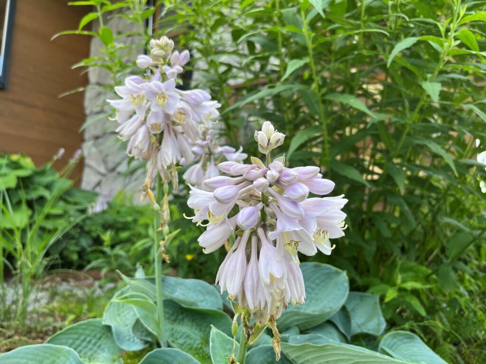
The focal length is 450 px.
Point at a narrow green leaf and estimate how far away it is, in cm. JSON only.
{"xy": [438, 152], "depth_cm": 57.2}
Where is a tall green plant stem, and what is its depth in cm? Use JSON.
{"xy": [159, 263], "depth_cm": 54.1}
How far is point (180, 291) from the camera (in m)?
0.656
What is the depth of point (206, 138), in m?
0.636
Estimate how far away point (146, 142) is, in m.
0.536
